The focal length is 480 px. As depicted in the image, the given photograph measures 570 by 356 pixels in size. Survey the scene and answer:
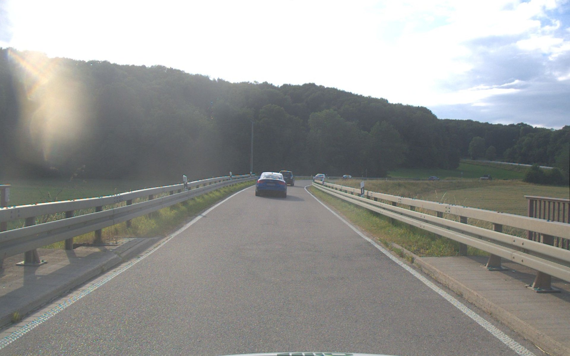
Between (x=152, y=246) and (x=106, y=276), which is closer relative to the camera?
(x=106, y=276)

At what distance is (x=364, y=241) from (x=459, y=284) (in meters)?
4.32

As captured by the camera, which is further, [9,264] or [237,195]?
[237,195]

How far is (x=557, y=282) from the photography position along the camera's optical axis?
19.0 ft

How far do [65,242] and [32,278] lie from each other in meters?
3.75

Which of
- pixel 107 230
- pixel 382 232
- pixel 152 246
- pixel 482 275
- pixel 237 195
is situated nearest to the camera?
pixel 482 275

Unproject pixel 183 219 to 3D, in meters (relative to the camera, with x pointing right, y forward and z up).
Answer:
(-3.04, 13.70, -1.22)

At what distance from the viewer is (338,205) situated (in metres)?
20.8

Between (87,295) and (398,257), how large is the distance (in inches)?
210

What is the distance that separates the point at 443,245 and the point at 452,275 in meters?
2.05

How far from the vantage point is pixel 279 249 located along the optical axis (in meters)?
9.13

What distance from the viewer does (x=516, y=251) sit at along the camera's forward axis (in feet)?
19.7

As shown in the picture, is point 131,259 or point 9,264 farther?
point 131,259

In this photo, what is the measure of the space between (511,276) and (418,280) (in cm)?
121

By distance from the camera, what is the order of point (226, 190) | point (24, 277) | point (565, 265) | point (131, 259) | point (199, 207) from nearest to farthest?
point (565, 265) → point (24, 277) → point (131, 259) → point (199, 207) → point (226, 190)

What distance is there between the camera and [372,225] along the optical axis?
13258 mm

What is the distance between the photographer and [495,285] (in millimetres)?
5806

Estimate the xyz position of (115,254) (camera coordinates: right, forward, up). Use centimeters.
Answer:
(-282, 774, -122)

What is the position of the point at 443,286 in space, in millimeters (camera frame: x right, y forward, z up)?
(2041, 6375, -1410)

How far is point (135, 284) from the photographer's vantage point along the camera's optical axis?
20.1 ft

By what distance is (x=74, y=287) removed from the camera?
597 cm

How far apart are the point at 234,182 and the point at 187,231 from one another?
25989mm

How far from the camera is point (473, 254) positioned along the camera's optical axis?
7.92 metres
